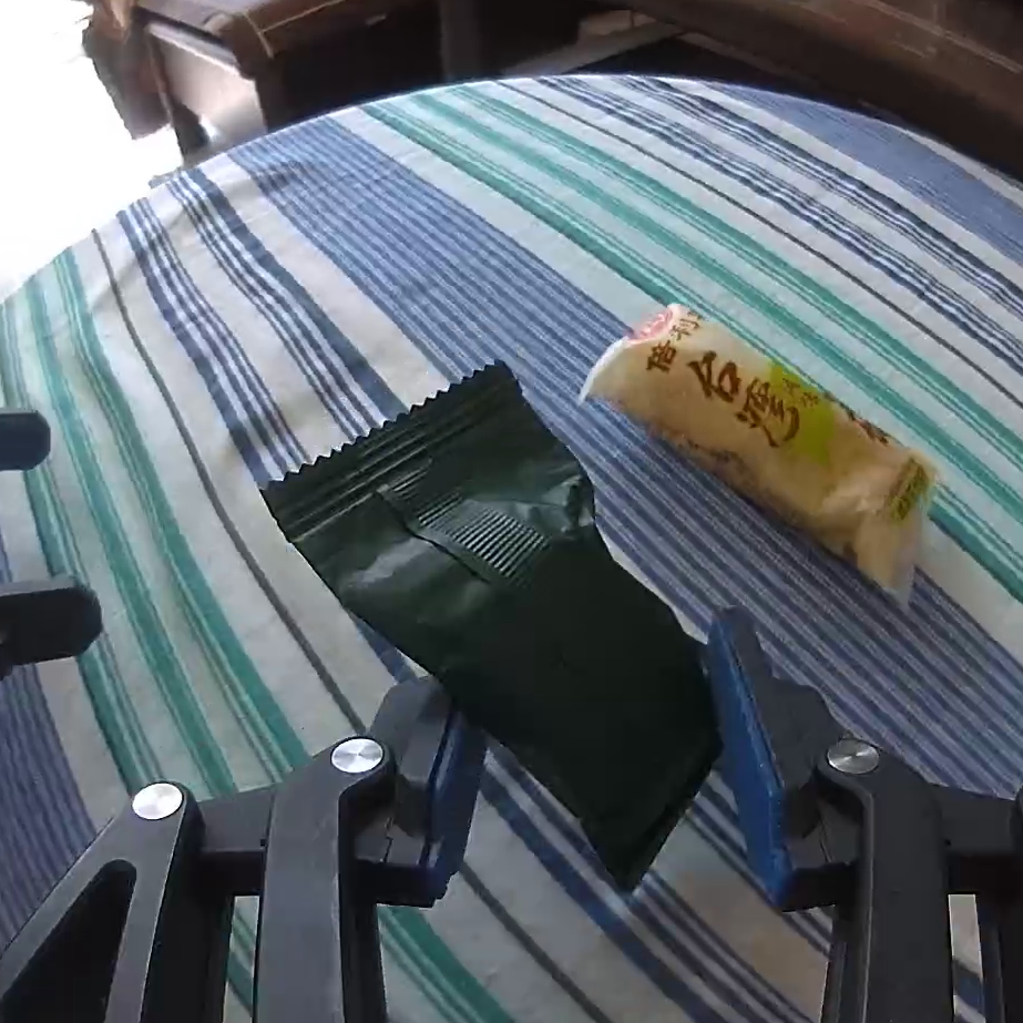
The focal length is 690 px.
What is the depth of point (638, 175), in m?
0.249
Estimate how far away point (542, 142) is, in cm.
26.3
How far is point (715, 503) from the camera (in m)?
0.166
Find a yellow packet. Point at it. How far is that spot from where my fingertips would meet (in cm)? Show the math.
Where the fingertips would meet: at (603, 641), depth ≈ 12.9 cm
Yellow packet: at (682, 376), depth ≈ 15.6 cm
Ahead = object depth - fingertip depth = 15.6 - 12.9 = 2.7 cm
Right of the fingertips ≈ 1.8 cm
Down from the fingertips ≈ -5.4 cm
Distance = √(ahead² + right² + down²) = √(2.7² + 1.8² + (-5.4)²) = 6.3 cm
